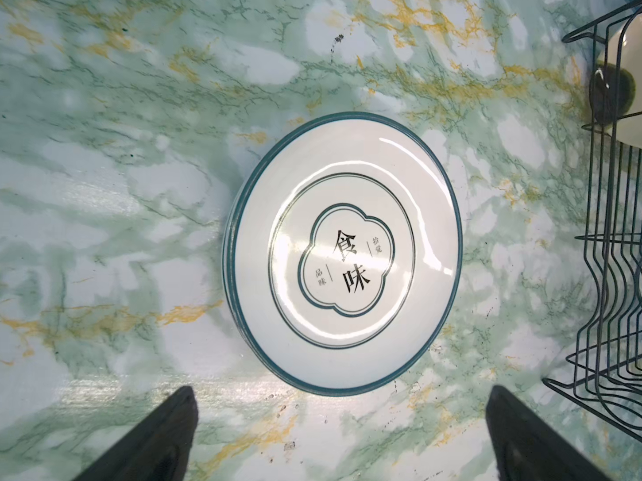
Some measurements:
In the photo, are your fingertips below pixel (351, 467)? No.
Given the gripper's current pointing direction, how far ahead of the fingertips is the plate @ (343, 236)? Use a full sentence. For the fingertips to be even with the plate @ (343, 236), the arm must advance 12 centimetres.
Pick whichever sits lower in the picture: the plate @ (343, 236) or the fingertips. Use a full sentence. The fingertips are lower in the picture.
